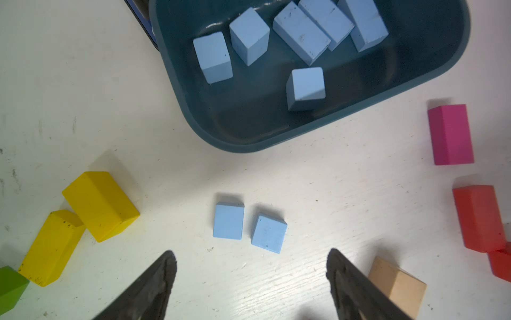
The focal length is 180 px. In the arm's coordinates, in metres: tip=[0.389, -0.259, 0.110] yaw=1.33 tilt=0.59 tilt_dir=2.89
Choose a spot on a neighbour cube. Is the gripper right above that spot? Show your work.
Neighbour cube: at (268, 233)
Going straight down, the gripper lands at: (252, 219)
Gap right in the picture ≈ 0.016 m
Gap up in the picture ≈ -0.010 m
Picture right, in the arm's axes = (cos(yaw), sin(yaw)) = (cos(1.33), sin(1.33)) = (0.238, 0.971)
Picture up, in the arm's axes = (-sin(yaw), cos(yaw)) = (-0.971, 0.238)
Move = gap right · picture right + gap up · picture up = 0.016 · (0.238, 0.971) + (-0.010) · (-0.971, 0.238) = (0.014, 0.013) m
New position = tip + move = (0.389, -0.259) + (0.014, 0.013) = (0.403, -0.246) m
Length of the move = √(0.014² + 0.013²) = 0.019 m
Lined up (within 0.02 m)? 0.019 < 0.02, so yes
